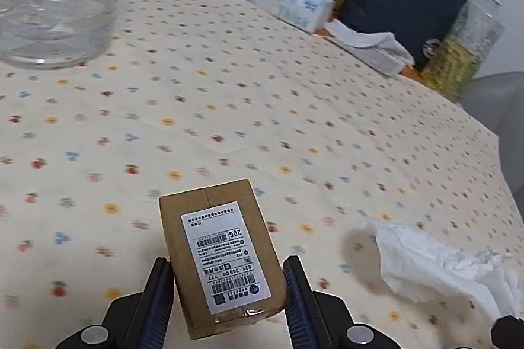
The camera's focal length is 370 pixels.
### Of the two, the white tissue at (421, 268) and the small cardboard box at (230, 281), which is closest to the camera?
small cardboard box

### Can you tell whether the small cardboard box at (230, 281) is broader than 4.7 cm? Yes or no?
No.

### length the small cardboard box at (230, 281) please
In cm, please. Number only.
4.5

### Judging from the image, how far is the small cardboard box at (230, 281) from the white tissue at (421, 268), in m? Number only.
0.123

